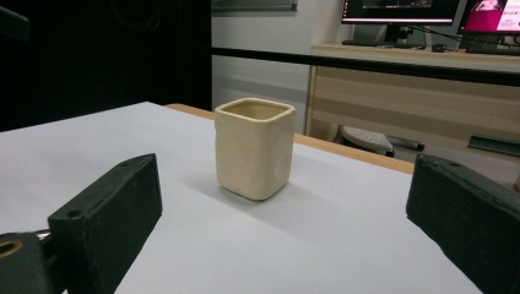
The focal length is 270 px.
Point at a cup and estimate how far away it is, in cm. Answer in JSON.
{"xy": [253, 158], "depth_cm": 29.5}
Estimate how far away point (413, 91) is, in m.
1.270
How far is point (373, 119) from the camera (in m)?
1.431
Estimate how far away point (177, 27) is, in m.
1.482
